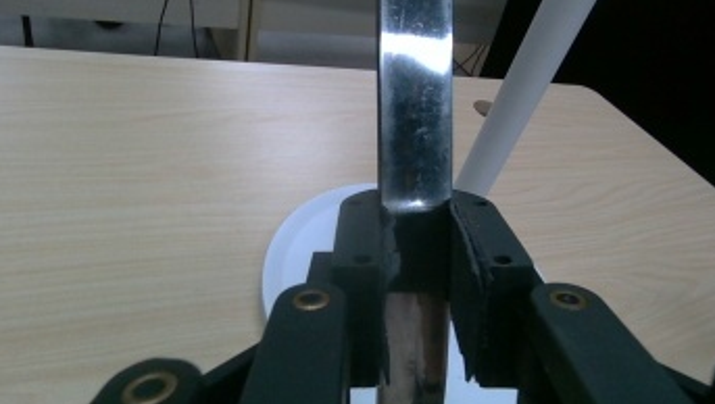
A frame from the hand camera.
the spot at 363,200 depth estimate	10.5 centimeters
the spot at 199,148 depth estimate	37.6 centimeters
the spot at 545,192 depth estimate	44.9 centimeters
the spot at 238,140 depth estimate	39.5 centimeters
